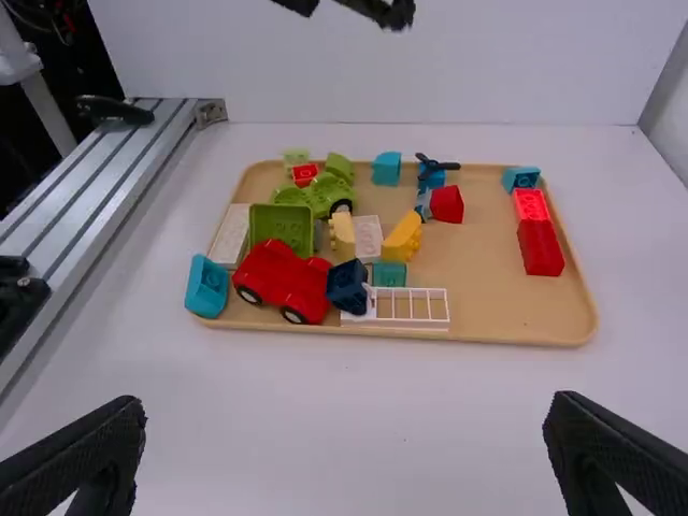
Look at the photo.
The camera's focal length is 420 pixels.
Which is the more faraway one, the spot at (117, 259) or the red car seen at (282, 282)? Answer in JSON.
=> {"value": "spot at (117, 259)"}
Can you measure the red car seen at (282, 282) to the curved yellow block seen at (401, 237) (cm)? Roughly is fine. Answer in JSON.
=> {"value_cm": 13}
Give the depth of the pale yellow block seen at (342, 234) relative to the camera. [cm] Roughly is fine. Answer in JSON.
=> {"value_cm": 43}
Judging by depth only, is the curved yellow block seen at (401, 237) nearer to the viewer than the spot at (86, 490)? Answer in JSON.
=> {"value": false}
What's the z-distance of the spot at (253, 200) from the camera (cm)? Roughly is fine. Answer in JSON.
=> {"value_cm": 52}
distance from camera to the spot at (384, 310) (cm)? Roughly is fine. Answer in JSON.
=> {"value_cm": 38}
